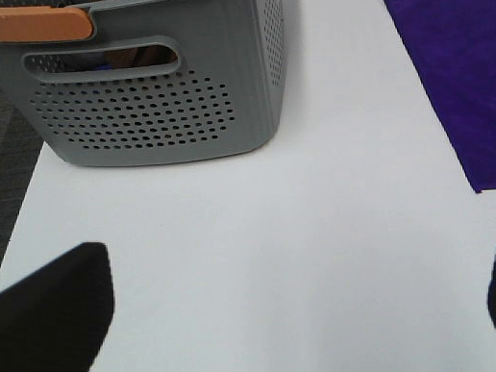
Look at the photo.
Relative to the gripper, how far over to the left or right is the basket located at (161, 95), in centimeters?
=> Seen from the wrist camera, the basket located at (161, 95) is offset from the fingertips by 11.4 cm to the left.
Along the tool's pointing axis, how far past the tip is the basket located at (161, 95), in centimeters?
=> In the pointing direction, the distance still to close between the jaws and the basket located at (161, 95) is 28.8 cm.
